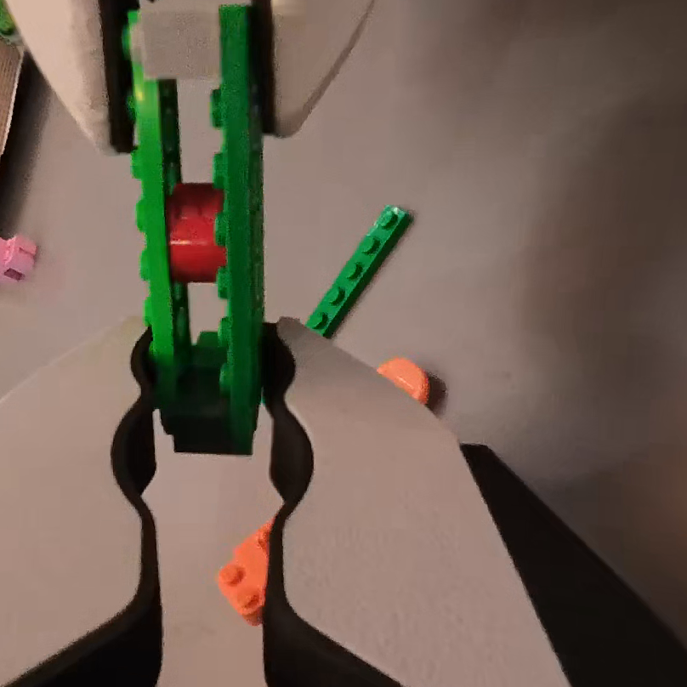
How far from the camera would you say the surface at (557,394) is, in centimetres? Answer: 14.8 cm
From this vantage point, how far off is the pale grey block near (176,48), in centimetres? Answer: 8.5 cm
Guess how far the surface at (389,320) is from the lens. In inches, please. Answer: 7.1 in
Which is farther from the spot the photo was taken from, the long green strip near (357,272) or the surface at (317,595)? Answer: the long green strip near (357,272)
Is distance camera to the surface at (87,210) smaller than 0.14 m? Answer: no
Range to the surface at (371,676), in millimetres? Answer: 66 mm
